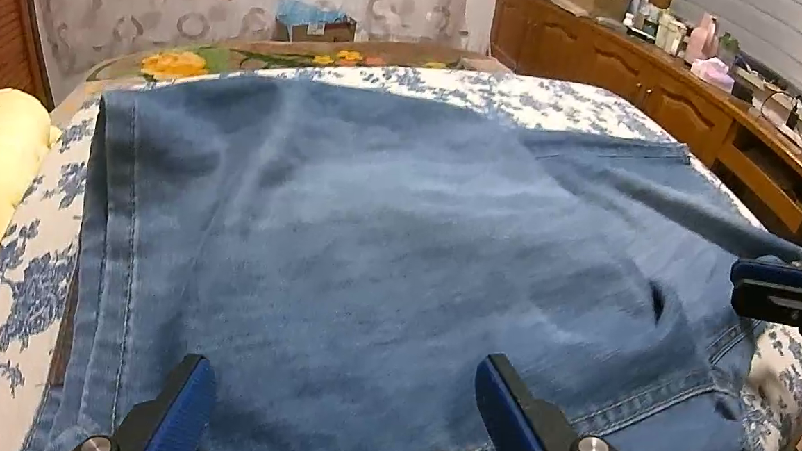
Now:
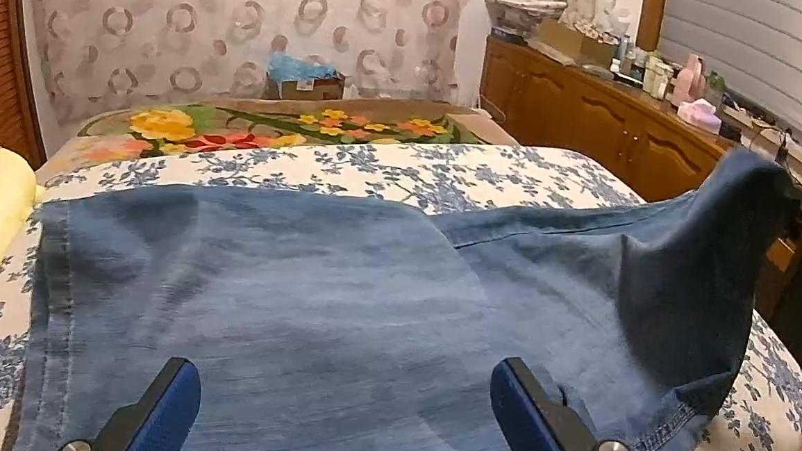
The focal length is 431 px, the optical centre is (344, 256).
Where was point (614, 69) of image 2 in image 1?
[627, 23]
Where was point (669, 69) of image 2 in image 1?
[683, 27]
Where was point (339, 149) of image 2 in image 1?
[384, 71]
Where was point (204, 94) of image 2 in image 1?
[213, 40]
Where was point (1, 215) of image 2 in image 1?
[17, 153]
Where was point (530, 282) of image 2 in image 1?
[592, 197]
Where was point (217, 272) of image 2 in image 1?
[307, 160]
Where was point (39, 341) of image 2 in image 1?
[94, 246]
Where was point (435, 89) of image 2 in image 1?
[445, 35]
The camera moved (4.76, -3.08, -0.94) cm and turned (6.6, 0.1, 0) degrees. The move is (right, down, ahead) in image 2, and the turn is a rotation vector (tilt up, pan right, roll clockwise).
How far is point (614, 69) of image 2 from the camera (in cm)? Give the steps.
Same point in image 1: (627, 23)
Lens distortion: too large to triangulate
Estimated depth ≈ 147.5 cm
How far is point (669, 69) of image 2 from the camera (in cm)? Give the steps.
Same point in image 1: (683, 27)
Lens distortion: too large to triangulate
Estimated depth ≈ 123.6 cm
